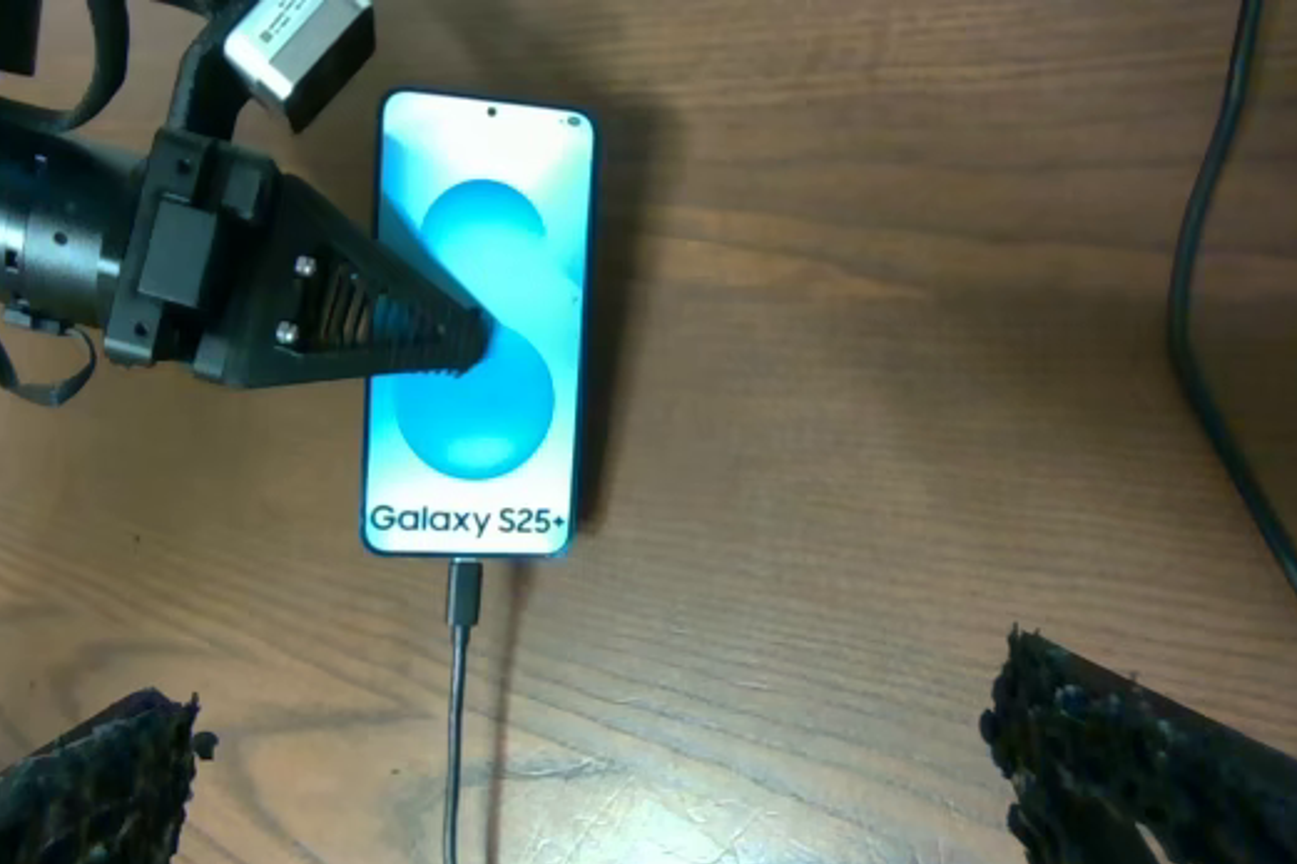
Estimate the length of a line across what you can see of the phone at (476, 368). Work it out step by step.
Real size ≈ 15.8 cm
Endpoints: (467, 555), (491, 100)
Apparent size = √((491 - 467)² + (555 - 100)²) = 456 px
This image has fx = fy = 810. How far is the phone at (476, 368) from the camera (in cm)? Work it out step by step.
Depth = focal length × real size / apparent size = 810 × 15.8 / 456 = 28.1 cm
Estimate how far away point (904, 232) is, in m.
0.286
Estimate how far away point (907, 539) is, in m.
0.266
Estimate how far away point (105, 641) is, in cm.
39.7
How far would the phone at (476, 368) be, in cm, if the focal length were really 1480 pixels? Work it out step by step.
Depth = focal length × real size / apparent size = 1480 × 15.8 / 456 = 51.3 cm
